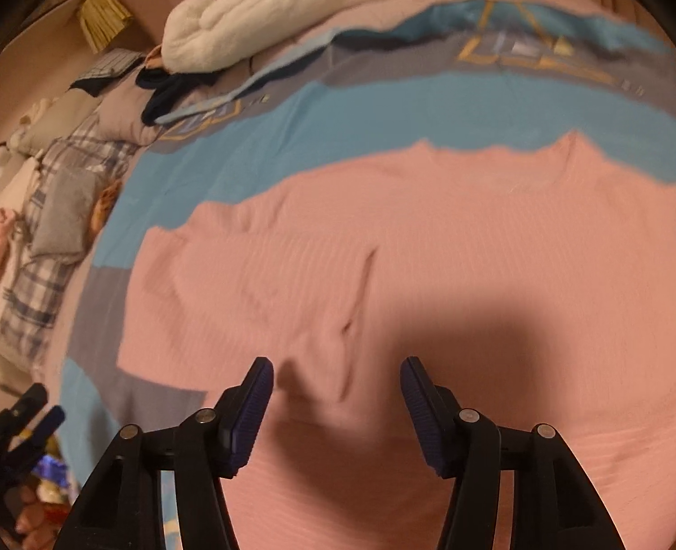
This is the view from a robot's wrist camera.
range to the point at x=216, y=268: 193 mm
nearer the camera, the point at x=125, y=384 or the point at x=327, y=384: The point at x=327, y=384
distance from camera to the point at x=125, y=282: 277 mm
